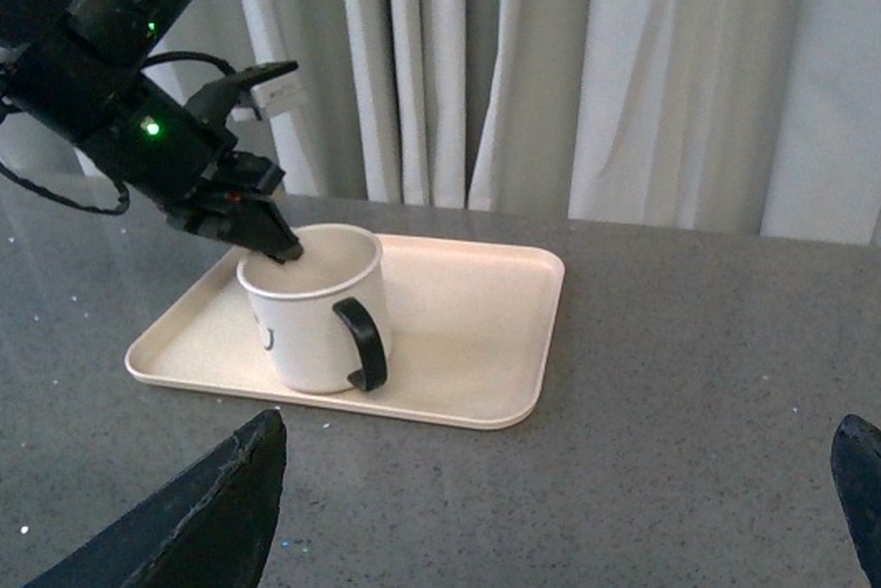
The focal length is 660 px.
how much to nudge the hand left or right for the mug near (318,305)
0.125 meters left.
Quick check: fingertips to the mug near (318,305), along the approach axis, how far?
0.271 meters.
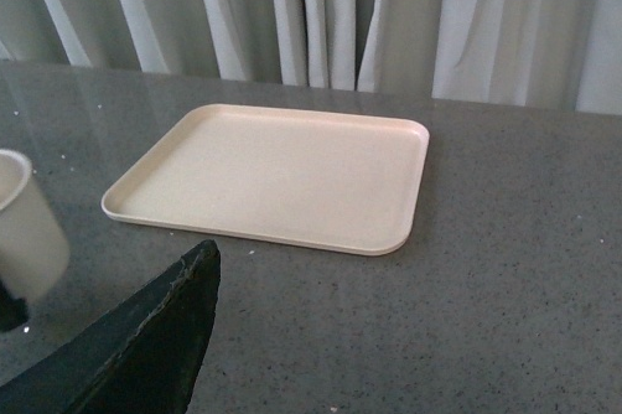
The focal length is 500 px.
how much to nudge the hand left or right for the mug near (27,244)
0.240 meters left.
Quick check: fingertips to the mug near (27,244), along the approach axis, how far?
0.165 meters.
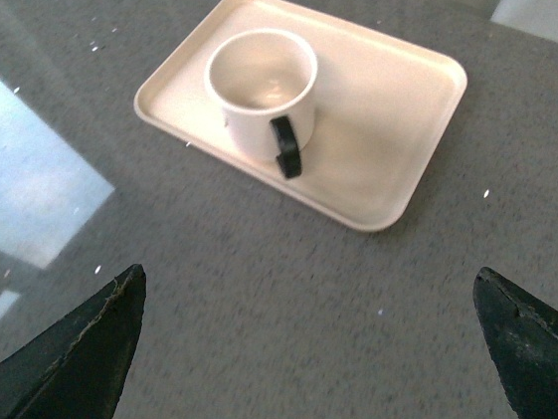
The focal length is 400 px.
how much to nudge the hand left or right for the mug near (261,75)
0.024 meters left.
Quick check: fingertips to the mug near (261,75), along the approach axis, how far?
0.284 meters.
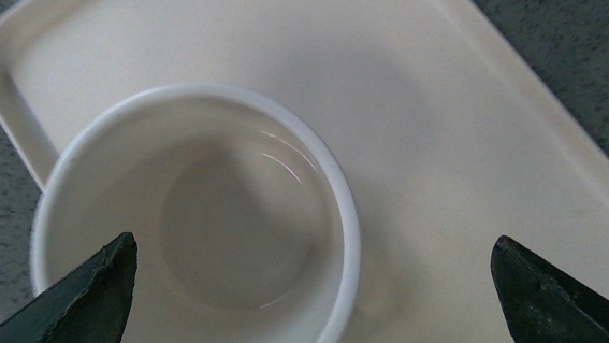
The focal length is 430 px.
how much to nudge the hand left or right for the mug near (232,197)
0.032 meters left.
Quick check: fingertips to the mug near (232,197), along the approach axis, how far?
0.100 meters.
